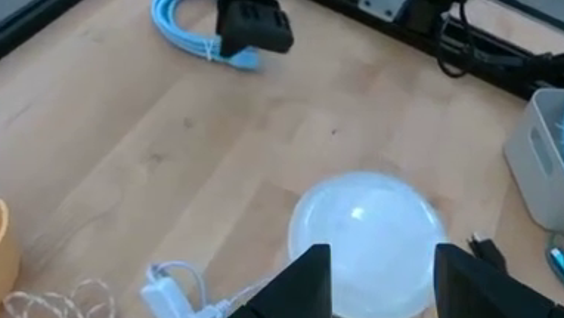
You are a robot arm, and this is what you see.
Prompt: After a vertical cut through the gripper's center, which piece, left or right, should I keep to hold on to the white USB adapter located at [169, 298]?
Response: left

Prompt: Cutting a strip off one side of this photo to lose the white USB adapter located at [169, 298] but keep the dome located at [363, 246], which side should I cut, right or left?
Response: left

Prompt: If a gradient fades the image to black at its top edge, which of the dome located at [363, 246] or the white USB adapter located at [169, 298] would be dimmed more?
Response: the dome

